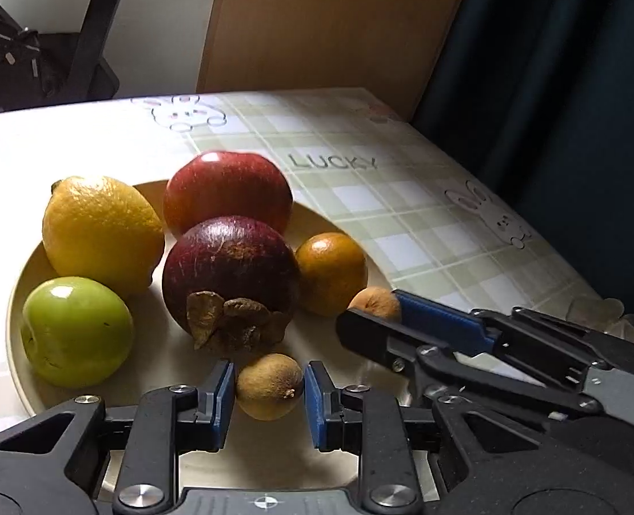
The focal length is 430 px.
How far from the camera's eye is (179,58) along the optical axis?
112.6 cm

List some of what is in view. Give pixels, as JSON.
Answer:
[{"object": "plate", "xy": [16, 300]}]

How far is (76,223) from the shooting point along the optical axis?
16.1 centimetres

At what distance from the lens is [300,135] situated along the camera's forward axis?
1.293 feet

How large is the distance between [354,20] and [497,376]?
51.2 centimetres

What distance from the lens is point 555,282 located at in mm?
353

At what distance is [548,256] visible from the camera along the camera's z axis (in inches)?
15.11

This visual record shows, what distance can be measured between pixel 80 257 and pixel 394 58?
0.52m

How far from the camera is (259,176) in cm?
21.3

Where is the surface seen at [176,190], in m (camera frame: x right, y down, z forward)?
(-0.070, -0.034, 0.206)

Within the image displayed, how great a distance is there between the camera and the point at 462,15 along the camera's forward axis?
48.8 cm

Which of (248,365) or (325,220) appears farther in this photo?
(325,220)

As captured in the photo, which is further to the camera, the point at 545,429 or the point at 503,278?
the point at 503,278

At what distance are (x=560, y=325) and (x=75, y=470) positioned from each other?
208mm

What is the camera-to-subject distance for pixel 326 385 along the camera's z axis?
12.2 cm

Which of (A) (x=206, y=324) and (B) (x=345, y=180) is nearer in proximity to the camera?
(A) (x=206, y=324)

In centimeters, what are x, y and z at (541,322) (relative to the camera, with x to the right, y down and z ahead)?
(11.2, 3.1, 18.9)
